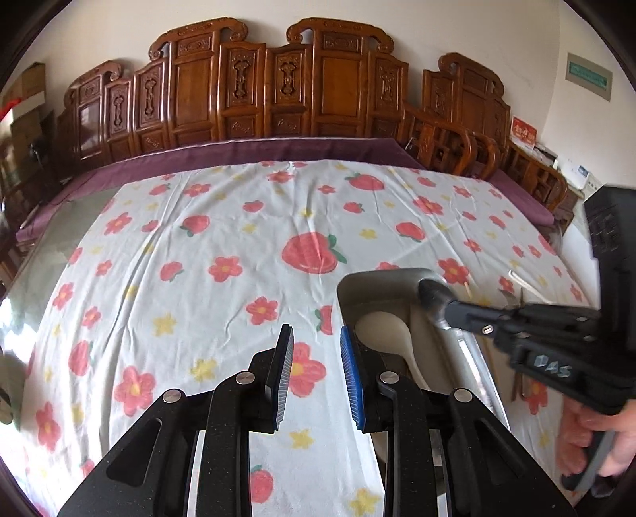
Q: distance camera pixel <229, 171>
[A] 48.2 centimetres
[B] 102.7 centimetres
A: [A]
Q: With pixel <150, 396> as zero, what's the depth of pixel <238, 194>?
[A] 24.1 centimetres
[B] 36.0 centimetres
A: [A]
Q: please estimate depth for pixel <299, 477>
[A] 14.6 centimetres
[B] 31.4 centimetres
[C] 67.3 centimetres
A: [A]
